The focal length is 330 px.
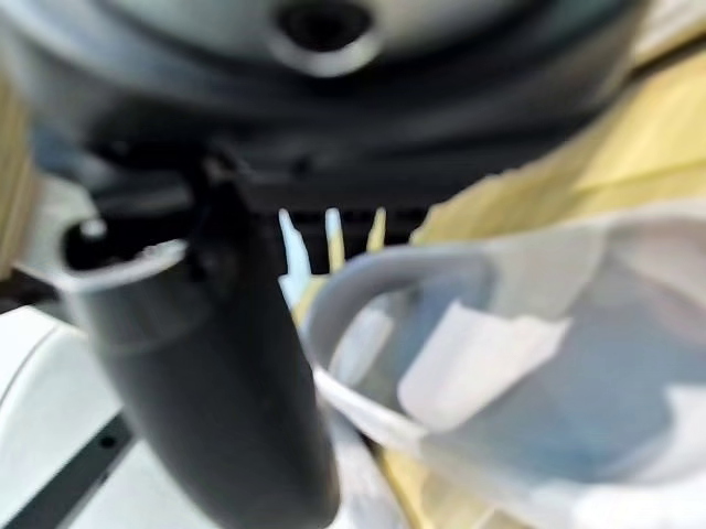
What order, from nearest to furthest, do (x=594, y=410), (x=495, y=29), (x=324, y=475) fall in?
(x=495, y=29) → (x=324, y=475) → (x=594, y=410)

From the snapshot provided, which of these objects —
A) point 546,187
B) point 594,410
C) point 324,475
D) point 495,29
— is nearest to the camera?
point 495,29

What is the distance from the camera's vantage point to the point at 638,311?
0.10 metres

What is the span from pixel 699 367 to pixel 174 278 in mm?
118

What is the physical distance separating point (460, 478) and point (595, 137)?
15.5cm

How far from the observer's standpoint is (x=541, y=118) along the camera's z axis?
4.9 cm

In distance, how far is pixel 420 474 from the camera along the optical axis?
0.479 ft

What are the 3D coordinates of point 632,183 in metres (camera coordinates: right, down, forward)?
(0.101, -0.033, 0.120)

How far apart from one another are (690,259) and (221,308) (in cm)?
11.9

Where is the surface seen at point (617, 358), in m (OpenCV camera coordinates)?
(0.078, 0.025, 0.098)

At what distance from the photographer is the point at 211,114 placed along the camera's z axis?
0.04 m

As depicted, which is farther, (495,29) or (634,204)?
(634,204)

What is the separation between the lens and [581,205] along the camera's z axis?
0.452 feet

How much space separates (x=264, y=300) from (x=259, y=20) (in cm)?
3.8

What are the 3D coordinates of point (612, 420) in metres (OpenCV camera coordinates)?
(0.072, 0.041, 0.091)

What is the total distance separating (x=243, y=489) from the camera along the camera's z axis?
63mm

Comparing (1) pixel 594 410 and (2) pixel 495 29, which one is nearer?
(2) pixel 495 29

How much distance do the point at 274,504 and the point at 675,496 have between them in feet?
0.29

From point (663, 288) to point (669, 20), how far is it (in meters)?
0.09

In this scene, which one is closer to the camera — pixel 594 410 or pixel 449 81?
pixel 449 81

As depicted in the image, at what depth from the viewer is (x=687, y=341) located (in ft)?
0.28

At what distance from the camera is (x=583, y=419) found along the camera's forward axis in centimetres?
9.8

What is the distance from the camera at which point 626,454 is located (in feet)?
0.28
